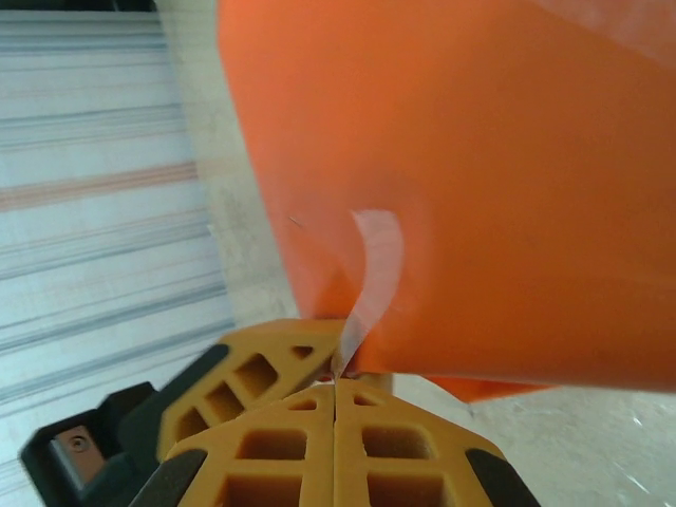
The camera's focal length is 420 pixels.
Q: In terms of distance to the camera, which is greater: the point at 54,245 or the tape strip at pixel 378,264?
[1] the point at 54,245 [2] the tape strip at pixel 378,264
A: [1]
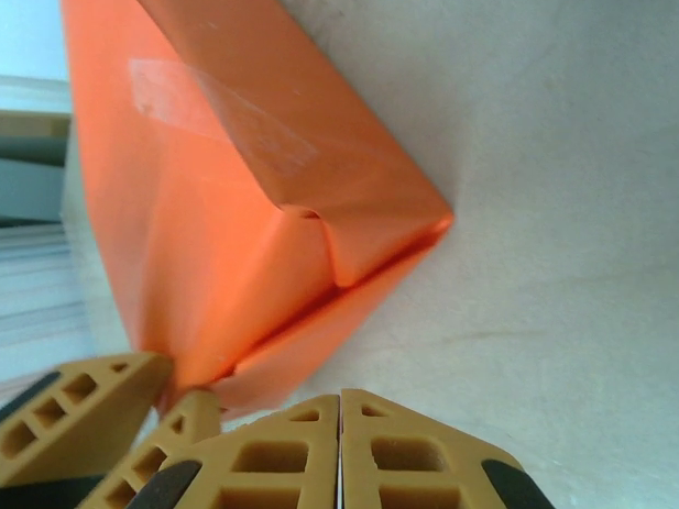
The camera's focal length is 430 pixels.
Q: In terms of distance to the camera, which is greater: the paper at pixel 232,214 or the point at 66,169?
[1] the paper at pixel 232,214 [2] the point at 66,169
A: [2]
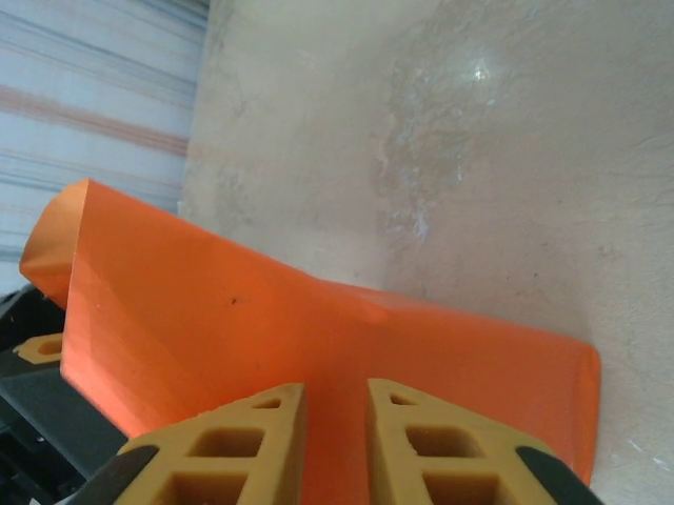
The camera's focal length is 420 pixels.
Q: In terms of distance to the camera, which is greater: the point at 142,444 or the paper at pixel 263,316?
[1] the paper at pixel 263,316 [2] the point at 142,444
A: [1]
